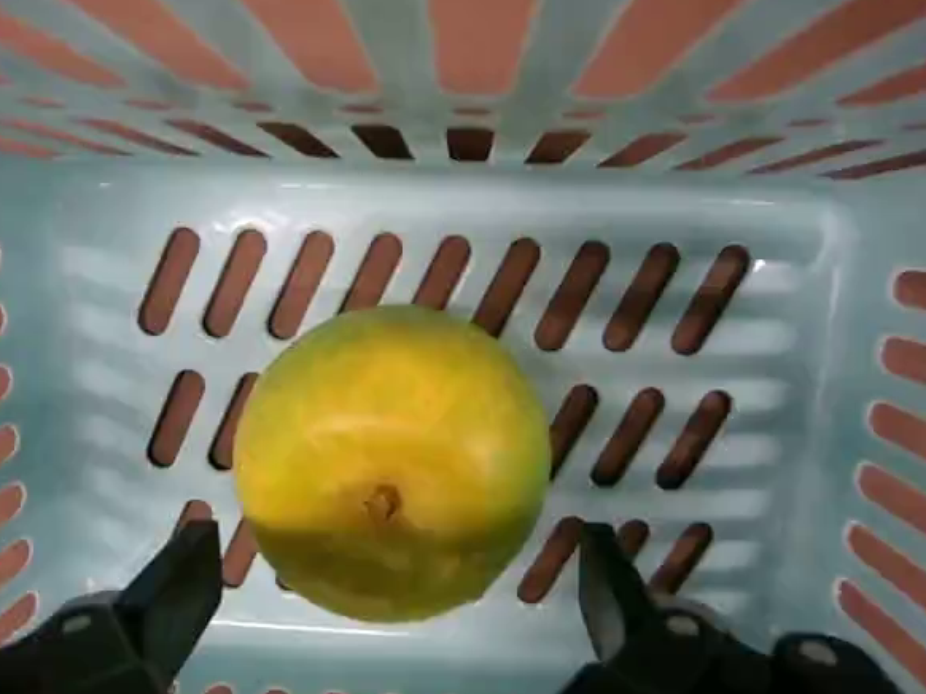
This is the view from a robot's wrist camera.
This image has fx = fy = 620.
* **the basket at pixel x=705, y=239 position wrt fingertips:** right: 0.091 meters, then up: 0.074 meters, then forward: 0.047 meters
